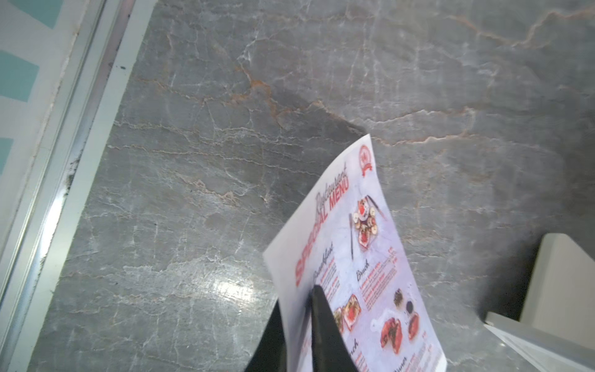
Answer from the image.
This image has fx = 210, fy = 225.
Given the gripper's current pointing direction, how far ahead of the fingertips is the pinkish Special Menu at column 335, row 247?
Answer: Looks like 0.036 meters.
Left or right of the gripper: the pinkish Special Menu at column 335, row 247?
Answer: Right, I think.
